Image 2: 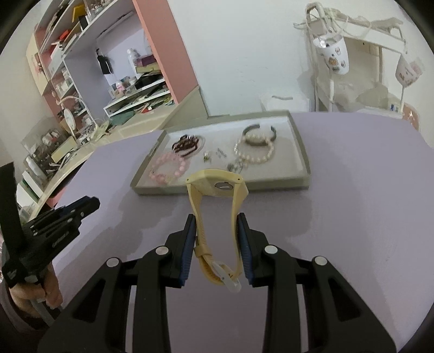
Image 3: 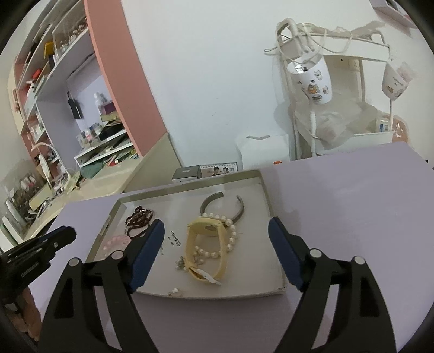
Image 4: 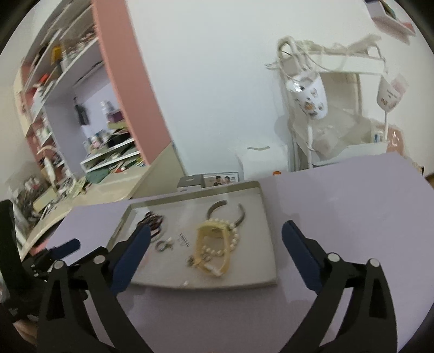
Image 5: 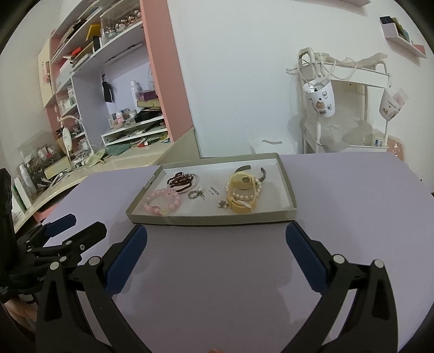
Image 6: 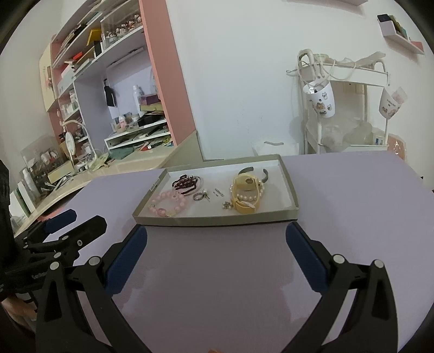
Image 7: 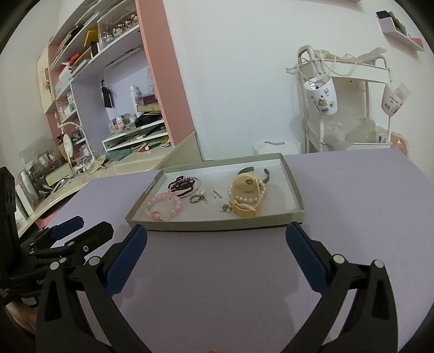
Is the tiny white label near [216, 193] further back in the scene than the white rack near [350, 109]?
nope
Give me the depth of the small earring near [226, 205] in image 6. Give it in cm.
30.1 cm
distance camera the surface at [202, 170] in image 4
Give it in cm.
90.1 cm
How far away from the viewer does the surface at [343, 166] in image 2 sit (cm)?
21.1 cm
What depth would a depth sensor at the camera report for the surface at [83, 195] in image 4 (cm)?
61.3 cm
